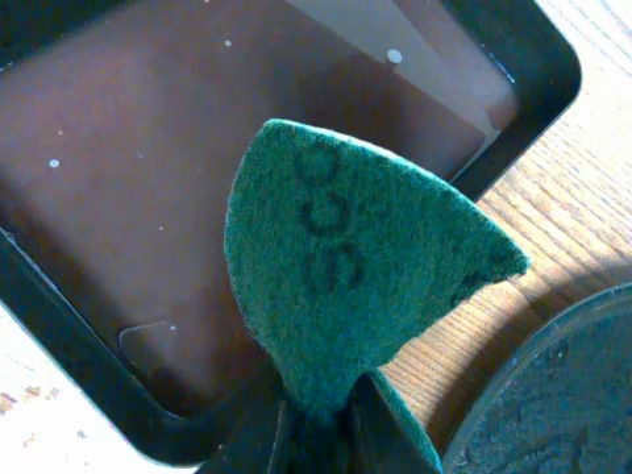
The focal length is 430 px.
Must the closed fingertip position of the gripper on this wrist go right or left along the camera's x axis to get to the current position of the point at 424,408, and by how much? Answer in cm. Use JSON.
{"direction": "right", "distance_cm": 5.4}

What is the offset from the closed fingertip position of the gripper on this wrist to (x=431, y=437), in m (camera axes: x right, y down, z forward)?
(0.057, 0.065, 0.114)

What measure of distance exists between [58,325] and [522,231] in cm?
23.2

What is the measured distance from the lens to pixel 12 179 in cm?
17.8

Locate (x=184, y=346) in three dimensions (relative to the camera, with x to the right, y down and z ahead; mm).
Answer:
(-57, 48, 185)

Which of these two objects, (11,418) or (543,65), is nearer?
(11,418)

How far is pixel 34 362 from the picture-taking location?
0.569 ft

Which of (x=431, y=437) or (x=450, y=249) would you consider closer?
(x=450, y=249)

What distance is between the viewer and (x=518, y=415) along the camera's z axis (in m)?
0.218

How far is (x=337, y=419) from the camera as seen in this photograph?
7.8cm

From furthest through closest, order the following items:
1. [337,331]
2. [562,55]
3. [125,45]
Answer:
[562,55] → [125,45] → [337,331]

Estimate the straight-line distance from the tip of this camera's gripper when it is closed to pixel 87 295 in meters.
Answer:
0.127

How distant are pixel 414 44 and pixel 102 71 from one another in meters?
0.163

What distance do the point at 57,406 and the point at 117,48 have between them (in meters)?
0.159

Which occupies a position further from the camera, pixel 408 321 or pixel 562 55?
pixel 562 55

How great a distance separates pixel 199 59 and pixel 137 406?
157mm

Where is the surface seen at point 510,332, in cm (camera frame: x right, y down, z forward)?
(10.5, 5.2, 23.0)

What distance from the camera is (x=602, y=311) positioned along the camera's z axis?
237 mm

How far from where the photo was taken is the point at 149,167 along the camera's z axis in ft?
0.633

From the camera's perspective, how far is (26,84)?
0.185m

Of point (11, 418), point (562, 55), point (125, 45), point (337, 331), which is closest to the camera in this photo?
point (337, 331)

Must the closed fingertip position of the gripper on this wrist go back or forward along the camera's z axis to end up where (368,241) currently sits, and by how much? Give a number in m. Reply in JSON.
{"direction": "back", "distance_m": 0.018}

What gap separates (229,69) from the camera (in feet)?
0.689

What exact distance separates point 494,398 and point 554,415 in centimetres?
4.0

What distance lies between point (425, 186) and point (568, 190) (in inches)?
8.70

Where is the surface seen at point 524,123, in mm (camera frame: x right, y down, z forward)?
(118, -64, 239)

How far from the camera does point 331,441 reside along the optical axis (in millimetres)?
77
